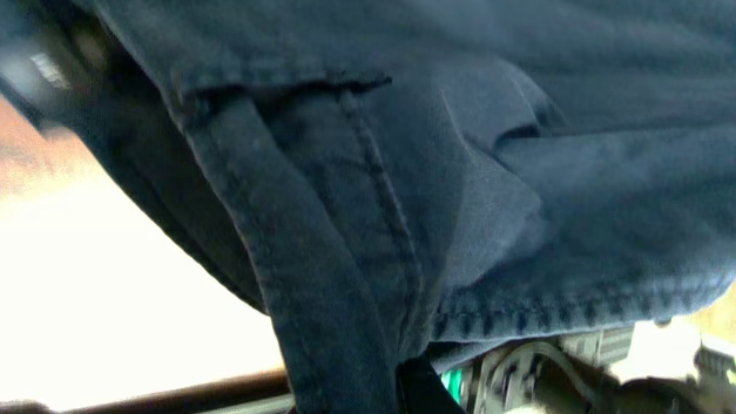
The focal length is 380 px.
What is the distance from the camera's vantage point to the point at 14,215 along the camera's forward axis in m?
0.181

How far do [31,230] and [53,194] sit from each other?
0.020 m

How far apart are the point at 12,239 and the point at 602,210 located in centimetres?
39.8

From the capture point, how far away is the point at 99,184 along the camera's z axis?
19.6 centimetres

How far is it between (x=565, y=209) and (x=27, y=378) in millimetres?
368

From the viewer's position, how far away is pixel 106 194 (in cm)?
19.8

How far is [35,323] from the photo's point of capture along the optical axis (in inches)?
7.55

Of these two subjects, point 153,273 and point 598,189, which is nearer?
point 153,273

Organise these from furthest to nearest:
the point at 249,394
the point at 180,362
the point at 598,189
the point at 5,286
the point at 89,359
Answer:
the point at 598,189 > the point at 249,394 > the point at 180,362 > the point at 89,359 > the point at 5,286

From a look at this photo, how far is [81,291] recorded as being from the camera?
0.653ft

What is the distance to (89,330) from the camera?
20.4cm

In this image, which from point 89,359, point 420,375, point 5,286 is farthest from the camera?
point 89,359

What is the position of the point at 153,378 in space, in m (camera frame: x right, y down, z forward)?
(-0.126, 0.101, 0.224)

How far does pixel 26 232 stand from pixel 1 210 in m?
0.014

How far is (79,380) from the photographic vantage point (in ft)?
0.672

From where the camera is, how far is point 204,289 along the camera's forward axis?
0.230 m

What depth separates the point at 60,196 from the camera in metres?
0.188

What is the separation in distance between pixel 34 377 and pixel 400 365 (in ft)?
0.729

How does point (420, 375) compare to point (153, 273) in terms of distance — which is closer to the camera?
point (420, 375)

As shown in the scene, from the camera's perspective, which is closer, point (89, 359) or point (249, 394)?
point (89, 359)

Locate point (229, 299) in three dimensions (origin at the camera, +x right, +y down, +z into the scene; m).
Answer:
(-0.086, 0.058, 0.238)

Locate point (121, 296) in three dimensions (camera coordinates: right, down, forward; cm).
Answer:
(-13.5, 4.9, 20.9)

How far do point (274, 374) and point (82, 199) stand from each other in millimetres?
159
